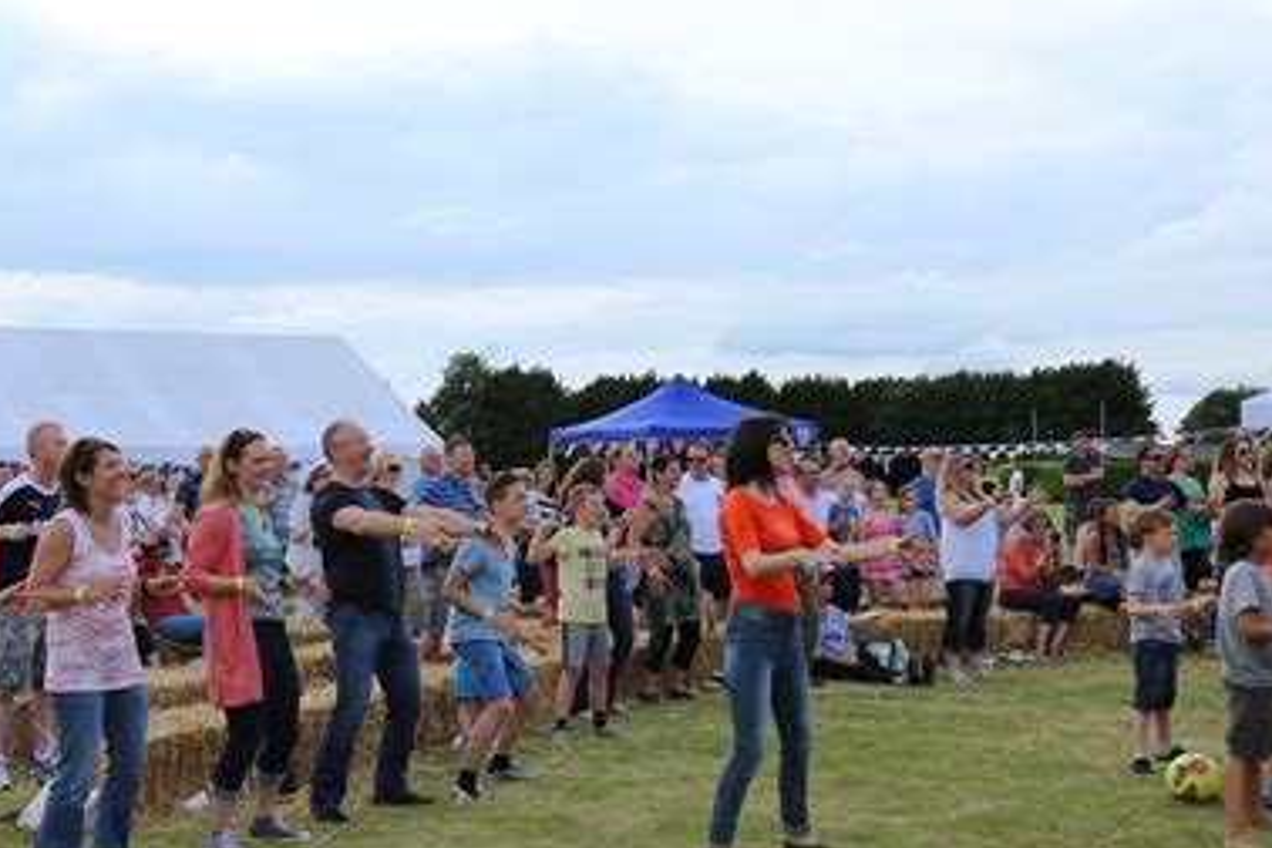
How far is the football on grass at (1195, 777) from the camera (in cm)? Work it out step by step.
Edges: (1163, 777), (1221, 777)
Physical size ≈ 29.7 cm
Size in the image = 1221 − 1163 = 58 px
Focal length ≈ 1600 px
Depth = focal length × physical size ÷ size in the image = 1600 × 29.7 ÷ 58 = 819.3 cm
